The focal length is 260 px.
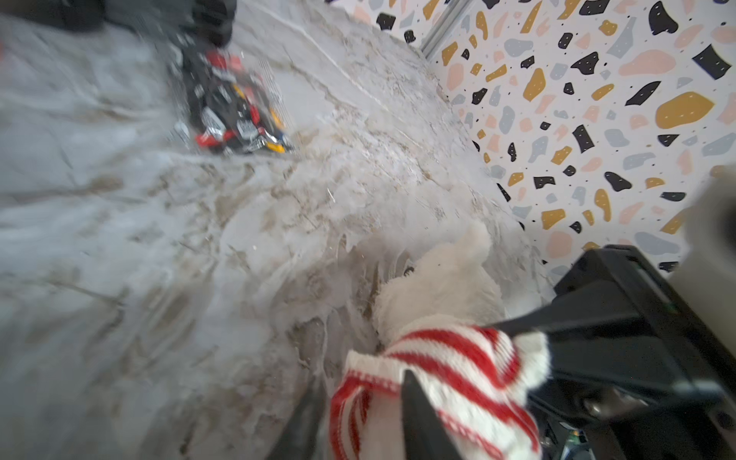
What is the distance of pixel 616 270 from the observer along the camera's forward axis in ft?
0.437

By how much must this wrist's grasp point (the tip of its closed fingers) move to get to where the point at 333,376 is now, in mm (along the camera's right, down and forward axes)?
(-25, 56, 126)

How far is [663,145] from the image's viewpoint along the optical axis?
1.616ft

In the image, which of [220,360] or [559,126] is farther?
[559,126]

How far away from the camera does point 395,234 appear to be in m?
0.338

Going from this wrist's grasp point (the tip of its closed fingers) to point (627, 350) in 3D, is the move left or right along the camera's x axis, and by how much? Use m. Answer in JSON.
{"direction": "right", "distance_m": 0.114}

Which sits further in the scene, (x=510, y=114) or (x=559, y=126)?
(x=510, y=114)

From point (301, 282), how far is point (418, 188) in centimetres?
25.7

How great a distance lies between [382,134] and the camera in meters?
0.419

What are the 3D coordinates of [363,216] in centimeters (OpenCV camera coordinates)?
(0.0, -2.9, 31.7)

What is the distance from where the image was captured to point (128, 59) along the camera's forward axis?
23.0cm

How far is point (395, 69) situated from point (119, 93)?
1.618 ft

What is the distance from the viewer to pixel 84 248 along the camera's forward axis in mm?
164

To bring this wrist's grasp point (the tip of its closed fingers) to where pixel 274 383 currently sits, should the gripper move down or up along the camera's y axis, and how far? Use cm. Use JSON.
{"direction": "down", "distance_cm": 4.8}

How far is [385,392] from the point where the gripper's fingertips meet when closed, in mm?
22

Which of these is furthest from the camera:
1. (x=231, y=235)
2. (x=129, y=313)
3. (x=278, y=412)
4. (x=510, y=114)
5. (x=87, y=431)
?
(x=510, y=114)

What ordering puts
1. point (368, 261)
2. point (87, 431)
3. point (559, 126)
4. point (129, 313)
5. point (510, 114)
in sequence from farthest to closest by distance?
point (510, 114) > point (559, 126) > point (368, 261) > point (129, 313) > point (87, 431)

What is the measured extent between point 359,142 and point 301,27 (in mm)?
211

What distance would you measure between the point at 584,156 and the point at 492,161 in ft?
0.618

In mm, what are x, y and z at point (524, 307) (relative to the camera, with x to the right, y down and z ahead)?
(286, 107, 455)

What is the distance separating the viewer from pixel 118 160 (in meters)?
0.194

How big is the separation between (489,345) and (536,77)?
718 millimetres

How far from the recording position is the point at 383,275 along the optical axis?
0.298m

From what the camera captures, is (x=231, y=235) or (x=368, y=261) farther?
(x=368, y=261)

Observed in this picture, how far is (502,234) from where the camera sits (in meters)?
0.523

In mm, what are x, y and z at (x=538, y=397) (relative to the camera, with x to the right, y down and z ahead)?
(93, 77, 137)

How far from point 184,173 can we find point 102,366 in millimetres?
139
